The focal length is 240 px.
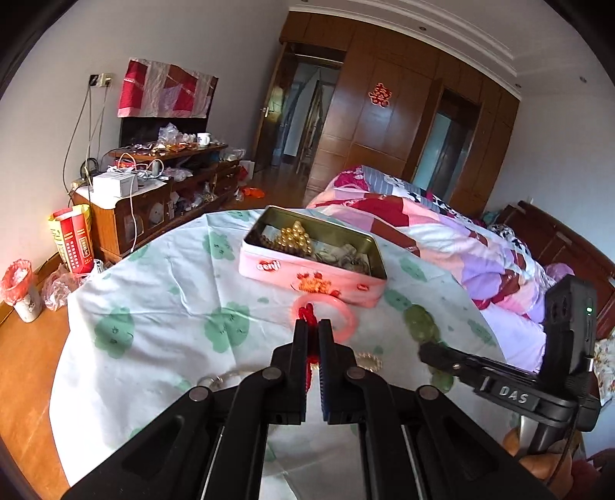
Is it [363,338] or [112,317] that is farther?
[363,338]

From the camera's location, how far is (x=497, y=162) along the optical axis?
239.7cm

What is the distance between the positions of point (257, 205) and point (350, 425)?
7.177 feet

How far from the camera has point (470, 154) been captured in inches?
94.76

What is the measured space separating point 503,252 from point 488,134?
2.565 meters

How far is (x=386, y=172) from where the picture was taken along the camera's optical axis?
2908 millimetres

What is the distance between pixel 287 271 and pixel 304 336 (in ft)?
0.633

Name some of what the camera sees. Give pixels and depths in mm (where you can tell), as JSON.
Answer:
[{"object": "patchwork quilt", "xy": [441, 230], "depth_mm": 816}, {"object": "cluttered wooden cabinet", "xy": [153, 200], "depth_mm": 1036}, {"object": "red knotted cord", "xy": [306, 314]}, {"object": "open pink tin", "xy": [307, 277], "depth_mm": 298}]

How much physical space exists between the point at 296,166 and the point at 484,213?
10.591 feet

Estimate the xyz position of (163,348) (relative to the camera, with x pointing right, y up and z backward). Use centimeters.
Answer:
(-13.0, -7.4, -17.2)

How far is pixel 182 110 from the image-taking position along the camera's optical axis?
3.985 ft

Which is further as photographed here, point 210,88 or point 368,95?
point 368,95

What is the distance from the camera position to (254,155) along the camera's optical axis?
9.756 ft

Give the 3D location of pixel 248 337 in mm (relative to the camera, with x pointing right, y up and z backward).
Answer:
(-61, -72, -224)

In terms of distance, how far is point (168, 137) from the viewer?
3.602 feet

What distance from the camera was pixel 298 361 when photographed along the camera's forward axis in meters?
0.086

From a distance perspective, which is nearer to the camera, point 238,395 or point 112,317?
point 238,395

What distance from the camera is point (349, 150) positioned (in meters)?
2.865
